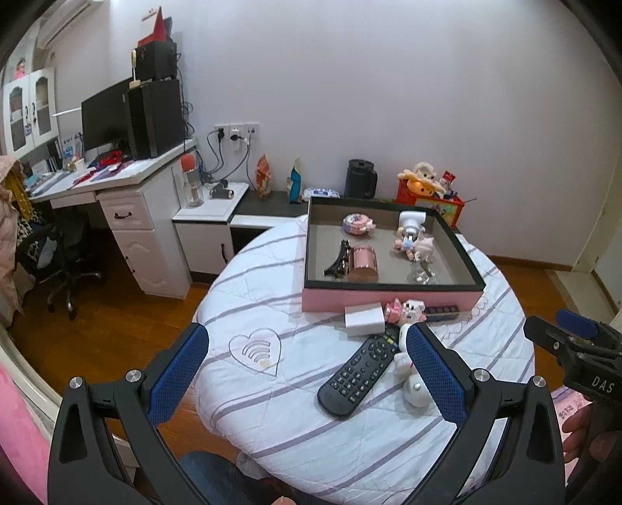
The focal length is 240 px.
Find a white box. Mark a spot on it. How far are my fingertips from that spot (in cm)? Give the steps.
Where the fingertips would meet: pixel (304, 317), depth: about 13.1 cm
White box: pixel (364, 319), depth: about 28.6 cm
Forward = object depth - fingertip depth = 28.6 - 13.1 = 15.5 cm
Right of the fingertips: about 7.4 cm
Down from the fingertips: about 4.6 cm
Distance = sqrt(forward^2 + right^2 + down^2) = sqrt(15.5^2 + 7.4^2 + 4.6^2) = 17.8 cm
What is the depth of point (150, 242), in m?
0.927
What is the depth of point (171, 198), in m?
0.992
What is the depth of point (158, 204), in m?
0.895
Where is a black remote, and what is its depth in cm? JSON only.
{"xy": [342, 393], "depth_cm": 22.3}
